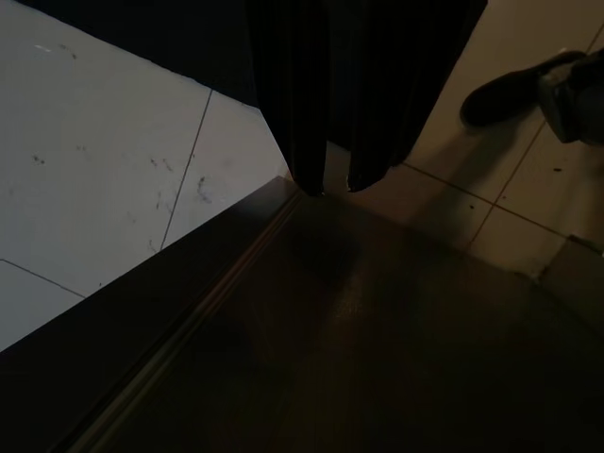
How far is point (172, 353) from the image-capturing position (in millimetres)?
162

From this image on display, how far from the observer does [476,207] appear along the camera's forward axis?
2.106ft

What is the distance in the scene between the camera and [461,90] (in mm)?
579

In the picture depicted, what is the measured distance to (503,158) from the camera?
0.612 metres

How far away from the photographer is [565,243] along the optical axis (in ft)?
2.131

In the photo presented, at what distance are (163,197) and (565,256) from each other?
72.3 centimetres

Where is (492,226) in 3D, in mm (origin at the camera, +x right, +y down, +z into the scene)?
(324, 7, 650)

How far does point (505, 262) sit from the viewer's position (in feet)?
2.184

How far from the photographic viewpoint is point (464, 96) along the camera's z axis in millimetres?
583

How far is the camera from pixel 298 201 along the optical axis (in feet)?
1.970

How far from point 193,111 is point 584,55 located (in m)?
0.611

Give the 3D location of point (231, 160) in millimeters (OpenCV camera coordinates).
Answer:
(-127, -110, 691)

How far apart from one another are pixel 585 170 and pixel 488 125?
17.7cm

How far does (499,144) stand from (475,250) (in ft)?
0.595

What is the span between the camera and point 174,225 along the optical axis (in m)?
0.739

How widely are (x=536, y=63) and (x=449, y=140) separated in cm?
15.6

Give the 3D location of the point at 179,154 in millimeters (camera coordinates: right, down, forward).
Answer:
(-224, -124, 698)

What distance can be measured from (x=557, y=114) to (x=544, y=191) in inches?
9.59
